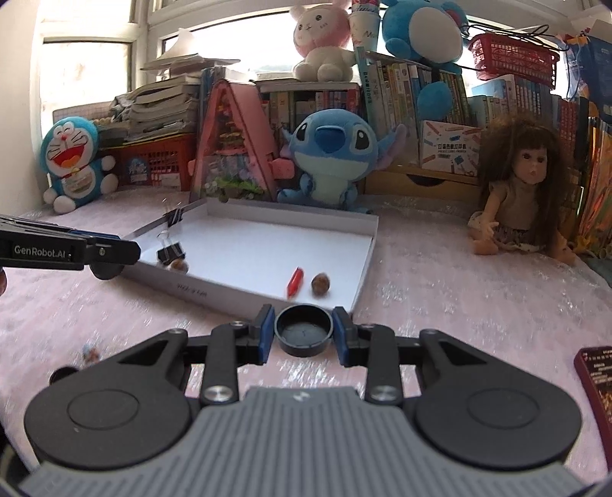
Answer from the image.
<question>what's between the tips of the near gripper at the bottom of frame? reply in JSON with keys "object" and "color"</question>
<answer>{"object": "round disc-like item", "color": "black"}</answer>
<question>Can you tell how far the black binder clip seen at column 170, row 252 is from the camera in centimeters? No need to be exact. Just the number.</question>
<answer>34</answer>
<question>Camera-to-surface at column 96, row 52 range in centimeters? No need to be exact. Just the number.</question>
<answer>57</answer>
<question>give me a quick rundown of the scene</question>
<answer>A table with a pale patterned cover stands by a window, with a shallow white box on it holding a few small items. Behind it are books and magazines, red baskets, a pink triangular toy house, several plush toys including Stitch and Doraemon, and a long-haired doll on the right. A black gripper fills the bottom of the view, and another arm marked GenRobot.AI comes in from the left.</answer>
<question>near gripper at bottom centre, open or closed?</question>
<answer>Partly open</answer>
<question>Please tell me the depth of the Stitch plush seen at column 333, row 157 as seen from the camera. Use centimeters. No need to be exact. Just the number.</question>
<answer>43</answer>
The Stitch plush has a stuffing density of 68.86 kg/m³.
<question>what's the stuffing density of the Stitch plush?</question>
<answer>The Stitch plush's stuffing density is 68.86 kg/m³.</answer>
